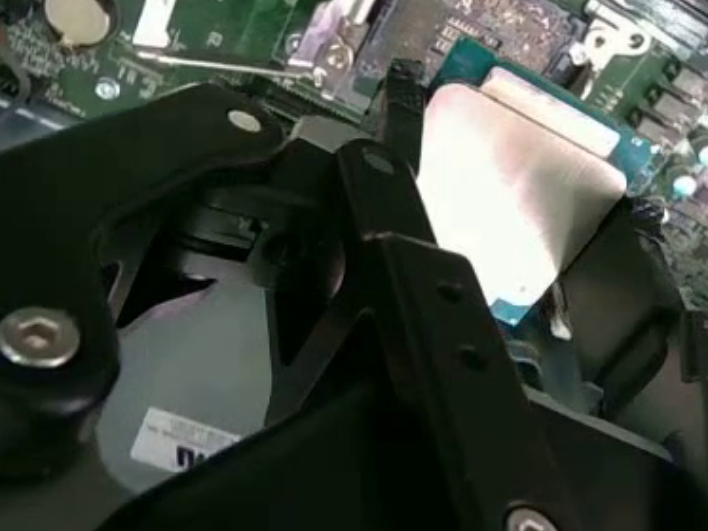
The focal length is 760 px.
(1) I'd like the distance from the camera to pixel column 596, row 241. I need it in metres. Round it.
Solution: Looks like 0.15 m.
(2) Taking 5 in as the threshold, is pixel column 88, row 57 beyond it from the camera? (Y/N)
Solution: Y
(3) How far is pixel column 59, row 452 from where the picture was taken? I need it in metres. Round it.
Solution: Close to 0.07 m.
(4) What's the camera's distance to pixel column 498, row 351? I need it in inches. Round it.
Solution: Roughly 3 in from the viewpoint.
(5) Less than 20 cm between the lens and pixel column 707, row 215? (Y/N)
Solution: N
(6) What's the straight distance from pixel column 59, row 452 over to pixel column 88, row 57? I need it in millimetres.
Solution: 223 mm or so.
